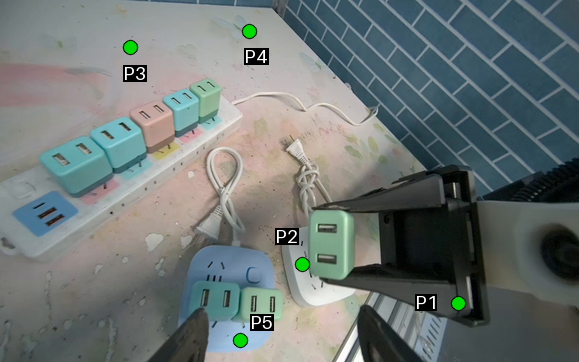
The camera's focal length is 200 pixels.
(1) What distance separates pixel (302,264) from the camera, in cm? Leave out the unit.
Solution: 27.1
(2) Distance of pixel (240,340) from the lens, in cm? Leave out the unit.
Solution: 20.9
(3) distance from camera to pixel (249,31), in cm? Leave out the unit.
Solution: 55.5
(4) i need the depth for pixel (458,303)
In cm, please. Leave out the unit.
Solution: 12.8
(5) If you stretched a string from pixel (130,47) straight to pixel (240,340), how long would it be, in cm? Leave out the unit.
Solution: 48.8
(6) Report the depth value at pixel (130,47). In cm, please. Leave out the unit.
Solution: 37.3
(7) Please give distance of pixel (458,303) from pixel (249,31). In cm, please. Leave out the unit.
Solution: 67.8
